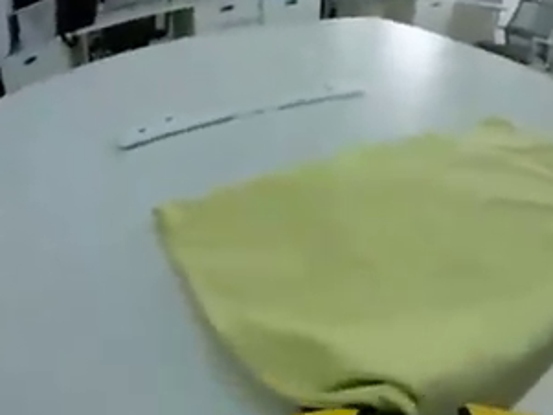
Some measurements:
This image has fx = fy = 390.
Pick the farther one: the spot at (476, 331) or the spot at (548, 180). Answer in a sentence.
The spot at (548, 180) is farther.
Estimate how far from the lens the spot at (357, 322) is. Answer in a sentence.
I'd say 17.5 cm.
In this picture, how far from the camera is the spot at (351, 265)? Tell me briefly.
Looks like 21.0 cm.
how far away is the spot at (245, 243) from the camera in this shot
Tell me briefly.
Maybe 23.5 cm.
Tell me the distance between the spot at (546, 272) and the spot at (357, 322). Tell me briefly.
Close to 12.3 cm.
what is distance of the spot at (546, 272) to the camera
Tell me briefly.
Around 18.8 cm.
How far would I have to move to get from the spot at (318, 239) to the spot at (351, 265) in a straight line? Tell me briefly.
About 3.0 cm apart.
